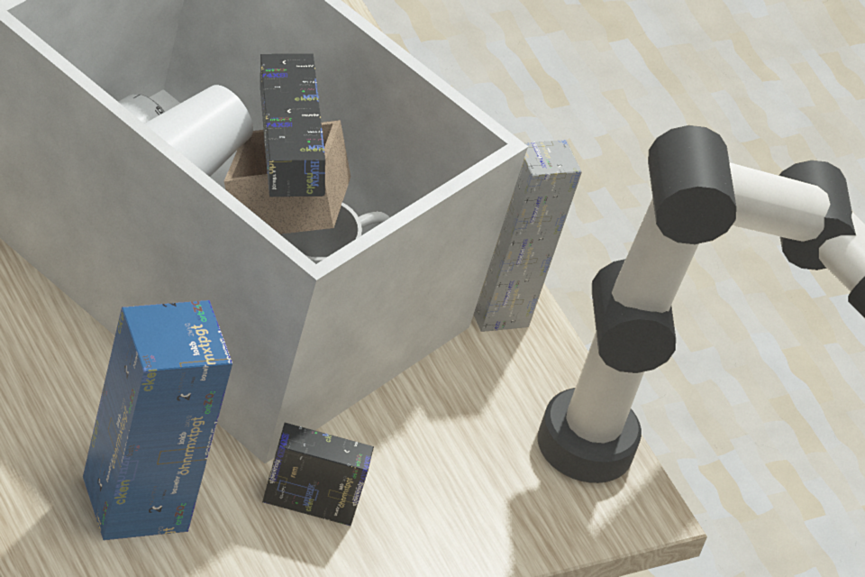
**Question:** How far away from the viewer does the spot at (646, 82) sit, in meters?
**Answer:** Depth: 4.79 m.

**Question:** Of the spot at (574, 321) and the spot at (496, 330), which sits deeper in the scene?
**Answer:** My answer is the spot at (574, 321).

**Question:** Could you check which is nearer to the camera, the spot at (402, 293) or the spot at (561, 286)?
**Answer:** The closer one is the spot at (402, 293).

